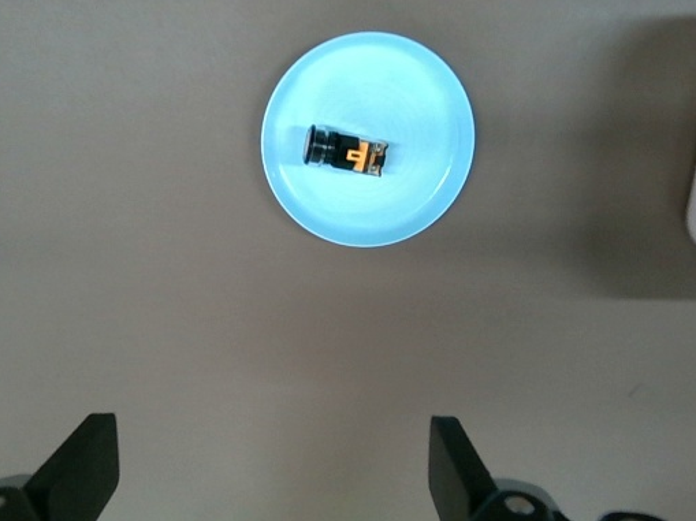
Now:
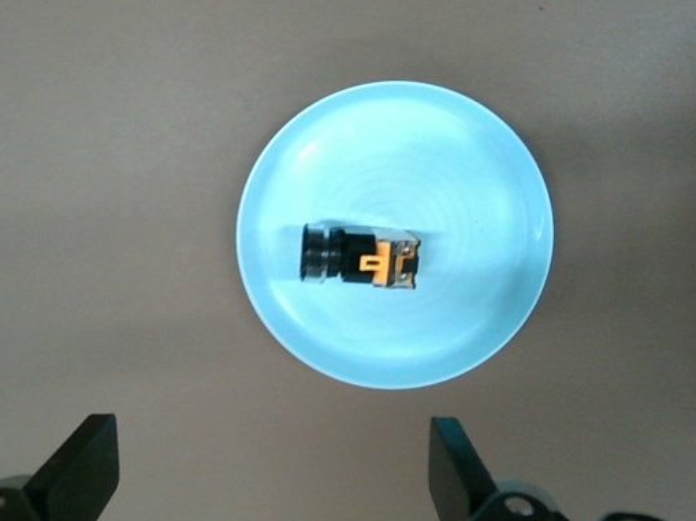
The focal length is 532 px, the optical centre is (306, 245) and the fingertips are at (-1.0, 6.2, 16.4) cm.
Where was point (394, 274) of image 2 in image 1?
[368, 165]
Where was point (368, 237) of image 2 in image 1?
[354, 138]
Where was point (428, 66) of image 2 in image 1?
[408, 25]
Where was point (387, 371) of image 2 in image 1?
[352, 235]
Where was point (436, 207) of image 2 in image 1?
[400, 125]
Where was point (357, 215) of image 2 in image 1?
[345, 124]
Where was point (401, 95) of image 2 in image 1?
[387, 43]
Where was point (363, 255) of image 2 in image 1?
[350, 149]
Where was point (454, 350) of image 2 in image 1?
[400, 224]
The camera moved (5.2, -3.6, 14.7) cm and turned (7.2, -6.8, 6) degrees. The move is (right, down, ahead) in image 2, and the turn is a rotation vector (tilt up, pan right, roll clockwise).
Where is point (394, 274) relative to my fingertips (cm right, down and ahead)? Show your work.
Same point in image 1: (368, 165)
Lens distortion: small
With the camera's turn undone = (368, 165) rotated by (-7.2, 6.8, -6) degrees = (427, 222)
Shift in y = 222 - 274 = -52 px
Pixels from centre = 222 - 245 = -23 px
Depth = (focal length · move down - pixels from centre · move ahead) / shift = (532 · (-3.6) - (-23) · 14.7) / (-52) = (-1915.2 - (-338.1)) / (-52) = -1577.1 / (-52) = 30.3 cm
Right of the camera = (x - centre x) · depth / focal length = (394 - 306) · 30.3 / 532 = 5.0 cm
Down from the camera = (y - centre y) · depth / focal length = (274 - 245) · 30.3 / 532 = 1.7 cm
Offset = (right, down, depth) - fingertips = (5.0, 1.7, 30.3) - (-1.0, 6.2, 16.4) = (6.0, -4.5, 13.9) cm
Between the fingers? no
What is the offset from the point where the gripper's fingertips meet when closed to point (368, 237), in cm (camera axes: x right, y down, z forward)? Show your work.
Same point in image 1: (354, 138)
Lens distortion: small
With the camera's turn undone = (354, 138) rotated by (-7.2, 6.8, -6) degrees = (409, 197)
Shift in x = 409 - 368 = 41 px
Pixels from centre = 409 - 306 = 103 px
Depth = (focal length · move right - pixels from centre · move ahead) / shift = (532 · 5.2 - 103 · 14.7) / 41 = (2766.4 - 1514.1) / 41 = 1252.3 / 41 = 30.5 cm
Right of the camera = (x - centre x) · depth / focal length = (368 - 306) · 30.5 / 532 = 3.6 cm
Down from the camera = (y - centre y) · depth / focal length = (237 - 245) · 30.5 / 532 = -0.5 cm
Offset = (right, down, depth) - fingertips = (3.6, -0.5, 30.5) - (-1.0, 6.2, 16.4) = (4.6, -6.7, 14.1) cm
Between the fingers? no
